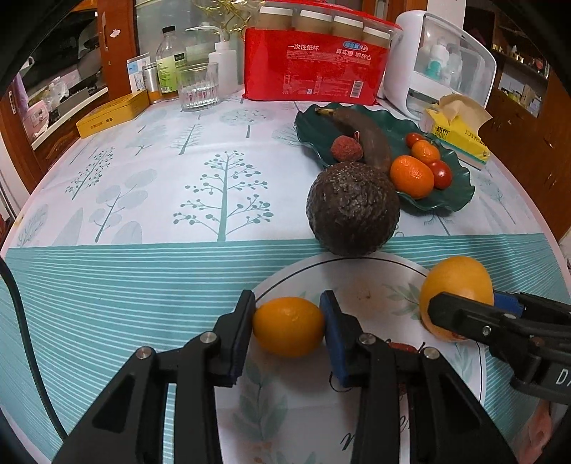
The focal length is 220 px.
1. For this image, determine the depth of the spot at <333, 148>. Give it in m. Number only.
0.202
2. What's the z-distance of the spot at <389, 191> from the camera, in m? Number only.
0.117
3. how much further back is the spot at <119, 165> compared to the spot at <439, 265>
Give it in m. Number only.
0.113
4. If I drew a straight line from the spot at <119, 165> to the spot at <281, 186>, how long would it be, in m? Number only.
0.228
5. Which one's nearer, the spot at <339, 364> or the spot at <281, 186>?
spot at <339, 364>
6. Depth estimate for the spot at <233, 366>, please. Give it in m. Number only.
0.068
